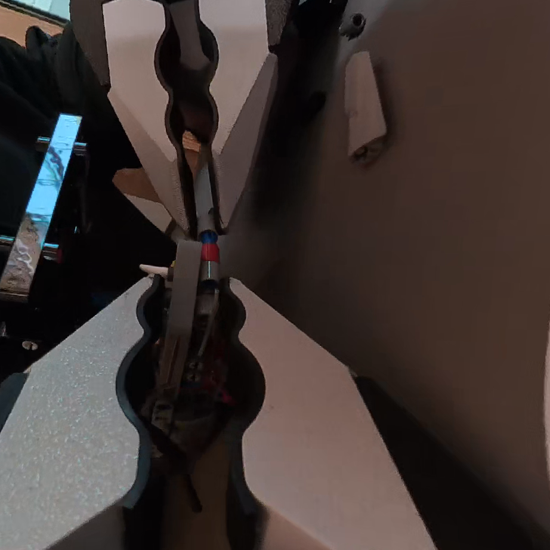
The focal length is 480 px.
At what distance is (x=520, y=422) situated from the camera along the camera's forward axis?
0.089m

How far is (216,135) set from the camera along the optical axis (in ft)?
0.553

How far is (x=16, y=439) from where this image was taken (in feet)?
0.230

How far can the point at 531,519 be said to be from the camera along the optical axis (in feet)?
0.270

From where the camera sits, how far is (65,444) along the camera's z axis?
71 millimetres

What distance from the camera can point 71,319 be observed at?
157mm

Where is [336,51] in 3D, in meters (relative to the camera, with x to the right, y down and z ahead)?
(0.020, -0.084, 0.203)

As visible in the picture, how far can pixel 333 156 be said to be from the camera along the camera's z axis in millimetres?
181

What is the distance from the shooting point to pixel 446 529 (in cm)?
6.8

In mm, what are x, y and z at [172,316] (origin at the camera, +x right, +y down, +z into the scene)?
(-33, 14, 145)

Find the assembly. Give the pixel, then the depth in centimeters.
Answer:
(185, 309), 14.7 centimeters
